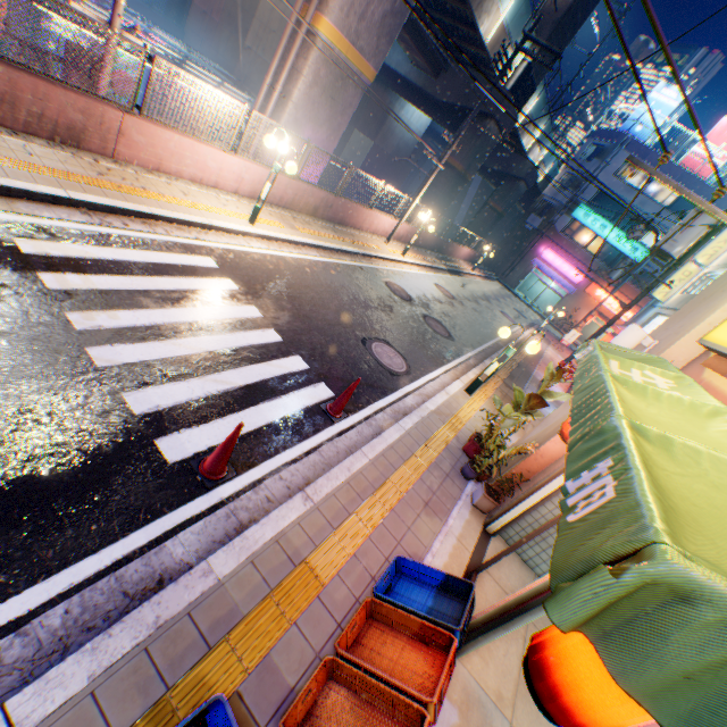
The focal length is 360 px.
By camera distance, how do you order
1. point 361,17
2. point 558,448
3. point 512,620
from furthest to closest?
point 361,17 → point 558,448 → point 512,620

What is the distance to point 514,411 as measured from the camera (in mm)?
7043

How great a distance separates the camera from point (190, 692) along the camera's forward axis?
8.56 feet

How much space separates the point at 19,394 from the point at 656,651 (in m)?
4.97

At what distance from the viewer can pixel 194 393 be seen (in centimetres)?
487

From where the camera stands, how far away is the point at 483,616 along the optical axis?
3.66 m

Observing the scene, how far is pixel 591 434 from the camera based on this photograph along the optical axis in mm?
1918

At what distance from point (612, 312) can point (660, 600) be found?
4142 cm

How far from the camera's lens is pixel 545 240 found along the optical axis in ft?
120

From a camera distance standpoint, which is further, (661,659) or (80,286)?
(80,286)

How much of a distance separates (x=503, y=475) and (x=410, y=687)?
3.75m

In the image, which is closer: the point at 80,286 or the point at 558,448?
the point at 80,286

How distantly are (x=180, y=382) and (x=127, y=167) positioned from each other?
20.5 feet

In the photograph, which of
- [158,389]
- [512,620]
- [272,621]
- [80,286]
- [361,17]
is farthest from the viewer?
[361,17]

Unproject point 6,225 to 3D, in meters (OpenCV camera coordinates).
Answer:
(-5.04, -1.95, 5.12)

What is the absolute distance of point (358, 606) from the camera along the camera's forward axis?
12.5 ft

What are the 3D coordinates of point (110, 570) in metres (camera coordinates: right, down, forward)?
(-2.11, 1.73, 3.03)

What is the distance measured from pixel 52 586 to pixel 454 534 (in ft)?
15.4

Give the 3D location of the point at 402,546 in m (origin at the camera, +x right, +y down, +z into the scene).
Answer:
(0.51, 2.38, 4.71)

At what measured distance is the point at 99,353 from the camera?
4477 mm

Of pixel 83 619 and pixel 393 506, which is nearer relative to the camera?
pixel 83 619

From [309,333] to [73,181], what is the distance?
4.97m

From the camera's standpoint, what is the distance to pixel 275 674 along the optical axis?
2.98 metres
